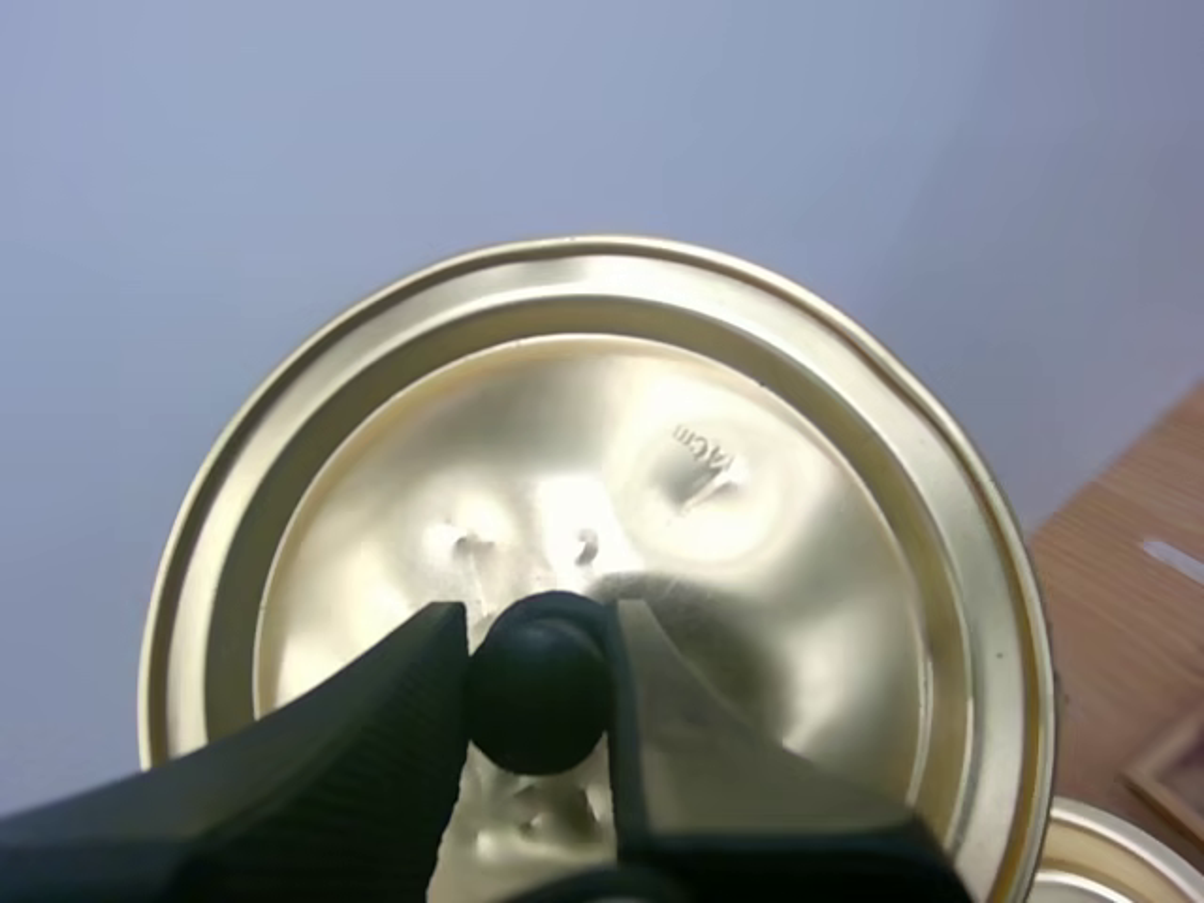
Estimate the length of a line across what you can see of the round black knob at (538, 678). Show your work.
Real size ≈ 3.0 cm
Endpoints: (538, 595), (538, 776)
Apparent size = 776 - 595 = 181 px
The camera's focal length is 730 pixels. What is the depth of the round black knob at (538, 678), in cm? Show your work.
Depth = focal length · real size / apparent size = 730 · 3.0 / 181 = 12.1 cm
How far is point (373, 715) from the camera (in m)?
0.084
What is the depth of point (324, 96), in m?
0.225
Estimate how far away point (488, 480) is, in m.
0.153
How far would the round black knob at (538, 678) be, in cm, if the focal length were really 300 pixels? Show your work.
Depth = focal length · real size / apparent size = 300 · 3.0 / 181 = 5.0 cm
